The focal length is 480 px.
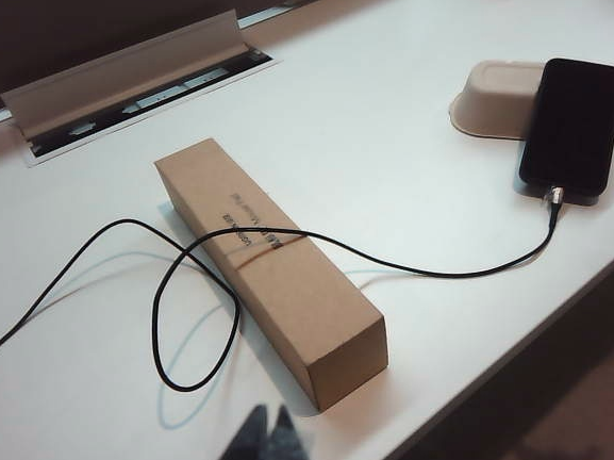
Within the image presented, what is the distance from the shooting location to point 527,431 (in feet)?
3.34

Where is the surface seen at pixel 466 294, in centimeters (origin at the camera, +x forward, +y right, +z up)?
(41.9, 13.9, -5.6)

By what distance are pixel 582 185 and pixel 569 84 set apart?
0.414ft

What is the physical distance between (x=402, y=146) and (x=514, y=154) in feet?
0.41

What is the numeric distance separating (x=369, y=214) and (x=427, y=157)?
116mm

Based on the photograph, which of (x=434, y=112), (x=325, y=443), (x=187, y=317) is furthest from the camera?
(x=434, y=112)

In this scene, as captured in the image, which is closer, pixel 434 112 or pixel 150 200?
pixel 150 200

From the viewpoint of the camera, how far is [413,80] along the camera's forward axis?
0.69 m

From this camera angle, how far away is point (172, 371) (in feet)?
1.32

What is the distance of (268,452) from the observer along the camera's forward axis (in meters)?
0.34

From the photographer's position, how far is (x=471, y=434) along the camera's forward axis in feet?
3.36

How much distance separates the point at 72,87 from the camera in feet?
2.38

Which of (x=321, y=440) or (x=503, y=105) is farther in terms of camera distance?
(x=503, y=105)

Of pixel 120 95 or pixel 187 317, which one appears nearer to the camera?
pixel 187 317

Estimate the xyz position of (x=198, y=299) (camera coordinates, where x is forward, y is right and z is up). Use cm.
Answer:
(45.2, -10.1, -6.5)

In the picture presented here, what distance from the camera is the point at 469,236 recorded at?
1.527 ft

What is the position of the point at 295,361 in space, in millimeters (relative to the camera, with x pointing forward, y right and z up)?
(343, -8, -93)

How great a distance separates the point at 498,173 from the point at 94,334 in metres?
0.44

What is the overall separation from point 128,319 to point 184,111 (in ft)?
1.18

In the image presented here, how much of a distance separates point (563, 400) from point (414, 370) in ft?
2.86

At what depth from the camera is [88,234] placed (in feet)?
1.75

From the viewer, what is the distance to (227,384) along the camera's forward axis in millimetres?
387

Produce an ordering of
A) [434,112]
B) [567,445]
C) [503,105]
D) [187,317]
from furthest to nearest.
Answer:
1. [567,445]
2. [434,112]
3. [503,105]
4. [187,317]
